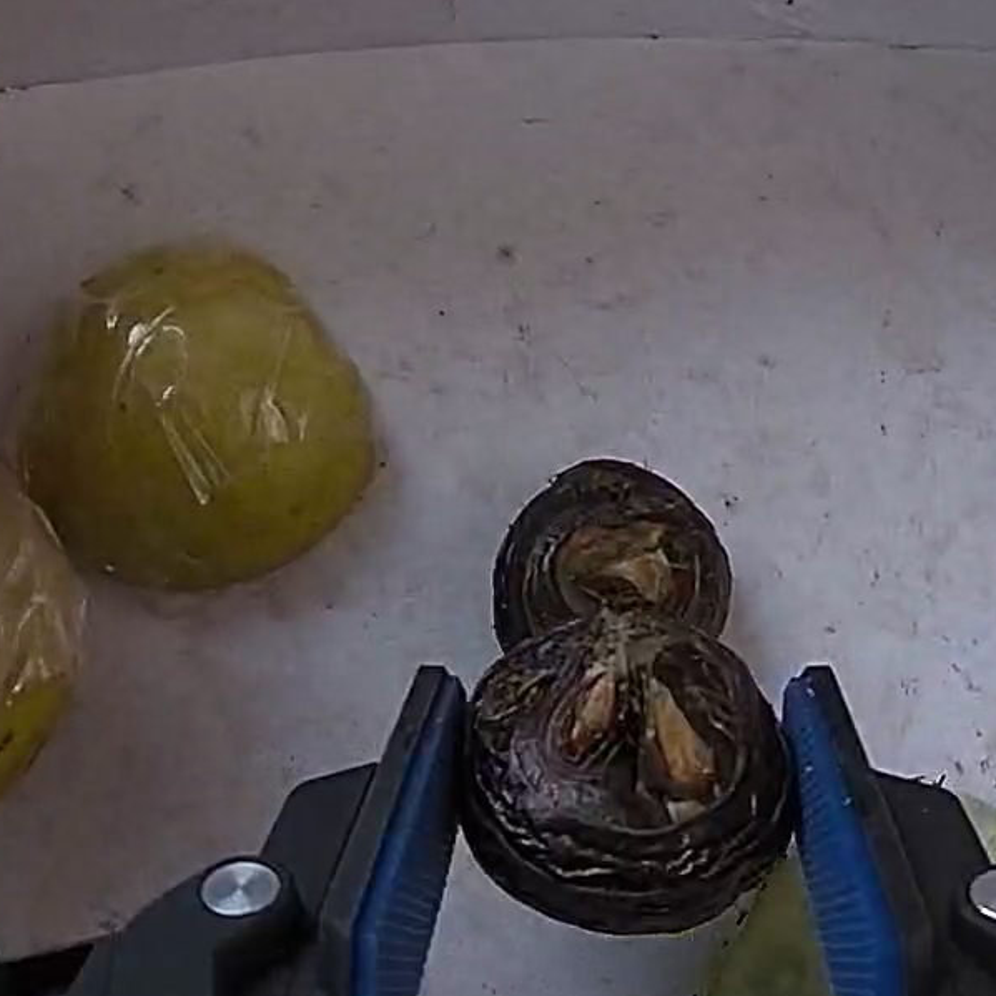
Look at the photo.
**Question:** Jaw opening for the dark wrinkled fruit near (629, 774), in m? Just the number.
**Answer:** 0.035

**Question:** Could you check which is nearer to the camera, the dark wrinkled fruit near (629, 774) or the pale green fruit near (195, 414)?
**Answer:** dark wrinkled fruit

